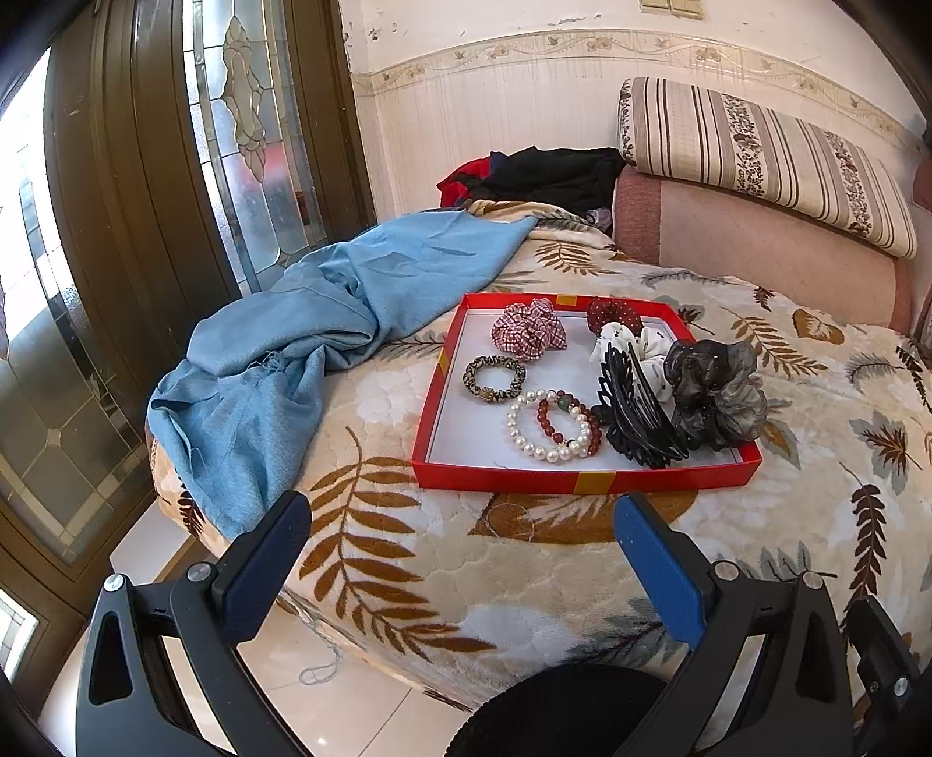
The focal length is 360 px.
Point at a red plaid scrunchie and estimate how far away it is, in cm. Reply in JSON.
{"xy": [526, 328], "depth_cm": 33.8}
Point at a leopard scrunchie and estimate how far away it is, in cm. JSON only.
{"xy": [493, 377], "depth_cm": 33.1}
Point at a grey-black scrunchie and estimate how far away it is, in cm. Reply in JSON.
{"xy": [717, 391], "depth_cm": 20.7}
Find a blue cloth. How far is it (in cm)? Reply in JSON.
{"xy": [304, 350], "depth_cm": 34.2}
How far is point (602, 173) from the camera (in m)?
0.677
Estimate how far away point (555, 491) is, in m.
0.232
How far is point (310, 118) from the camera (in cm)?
80.1
